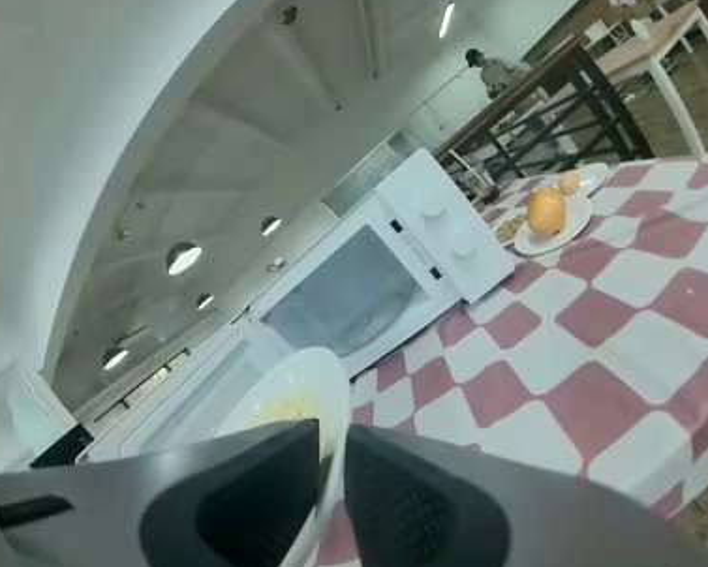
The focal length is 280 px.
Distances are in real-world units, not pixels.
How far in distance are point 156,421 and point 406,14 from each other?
502.6 centimetres

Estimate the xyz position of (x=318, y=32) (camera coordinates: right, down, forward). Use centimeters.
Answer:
(-37.1, -293.7, 263.1)

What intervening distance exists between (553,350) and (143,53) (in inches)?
75.89

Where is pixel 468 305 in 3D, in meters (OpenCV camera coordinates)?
(0.197, 0.038, 0.471)

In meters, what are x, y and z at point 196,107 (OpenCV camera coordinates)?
(-1.676, -1.895, 2.474)

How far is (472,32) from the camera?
3538 mm

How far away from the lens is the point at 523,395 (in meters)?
0.25

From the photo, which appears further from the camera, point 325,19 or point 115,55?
point 325,19

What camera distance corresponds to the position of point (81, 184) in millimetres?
1224

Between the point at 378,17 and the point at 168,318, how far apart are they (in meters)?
5.80

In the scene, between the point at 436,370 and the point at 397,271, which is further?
the point at 397,271

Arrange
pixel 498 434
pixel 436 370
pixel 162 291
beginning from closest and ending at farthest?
pixel 498 434 < pixel 436 370 < pixel 162 291

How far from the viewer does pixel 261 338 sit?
0.51 m

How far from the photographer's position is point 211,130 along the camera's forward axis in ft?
9.61

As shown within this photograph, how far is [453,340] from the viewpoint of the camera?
0.42 metres

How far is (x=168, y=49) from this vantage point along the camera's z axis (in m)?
0.97

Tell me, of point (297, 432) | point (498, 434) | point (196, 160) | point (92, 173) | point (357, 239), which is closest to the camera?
point (297, 432)

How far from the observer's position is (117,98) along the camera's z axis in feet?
3.46

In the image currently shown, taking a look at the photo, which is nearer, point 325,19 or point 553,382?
point 553,382

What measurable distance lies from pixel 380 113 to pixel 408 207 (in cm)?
462.2

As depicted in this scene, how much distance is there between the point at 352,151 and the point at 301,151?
86.0cm

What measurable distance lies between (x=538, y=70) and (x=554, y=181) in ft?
2.38

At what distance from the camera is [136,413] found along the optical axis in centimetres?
25.8
